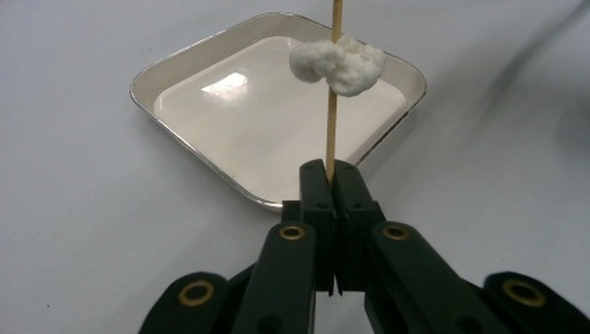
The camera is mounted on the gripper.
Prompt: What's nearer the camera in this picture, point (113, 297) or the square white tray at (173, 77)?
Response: point (113, 297)

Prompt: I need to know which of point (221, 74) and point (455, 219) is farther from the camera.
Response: point (221, 74)

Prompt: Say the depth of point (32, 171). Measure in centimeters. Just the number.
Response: 17

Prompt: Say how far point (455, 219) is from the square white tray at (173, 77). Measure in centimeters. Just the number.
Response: 20

